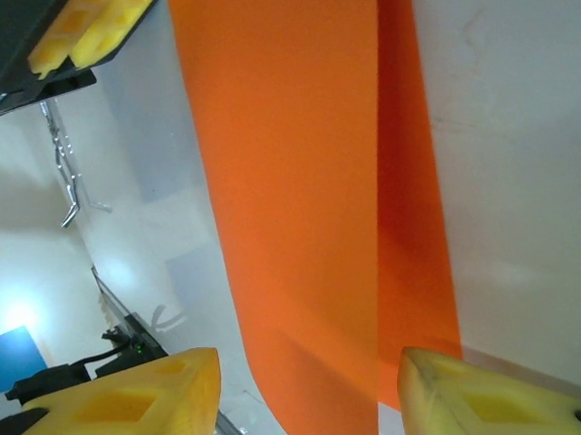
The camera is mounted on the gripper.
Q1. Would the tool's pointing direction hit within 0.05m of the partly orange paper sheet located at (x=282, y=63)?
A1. No.

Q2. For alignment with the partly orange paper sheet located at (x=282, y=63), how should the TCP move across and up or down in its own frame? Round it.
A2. 0.01m to the left, then 0.06m up.

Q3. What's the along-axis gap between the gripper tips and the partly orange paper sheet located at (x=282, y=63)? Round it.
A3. Around 0.04m.

